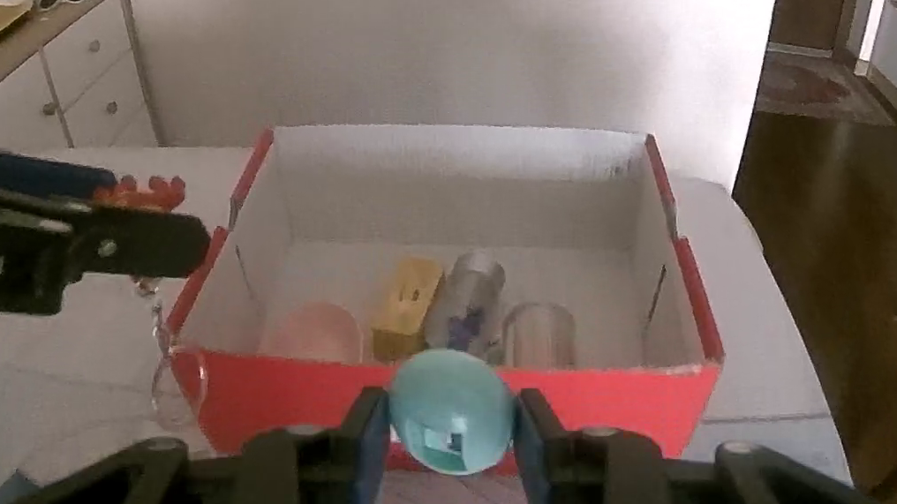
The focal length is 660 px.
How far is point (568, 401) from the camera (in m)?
0.310
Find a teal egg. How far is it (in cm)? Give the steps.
Location: (450, 409)
Edges: (452, 349), (452, 474)
Apparent size = 474 - 349 = 125 px
Physical size ≈ 2.7 cm
Depth = focal length × physical size / apparent size = 660 × 2.7 / 125 = 14.3 cm
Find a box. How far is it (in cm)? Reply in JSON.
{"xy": [573, 210], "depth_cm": 49.6}
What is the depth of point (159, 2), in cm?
119.9
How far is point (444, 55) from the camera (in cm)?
126.0
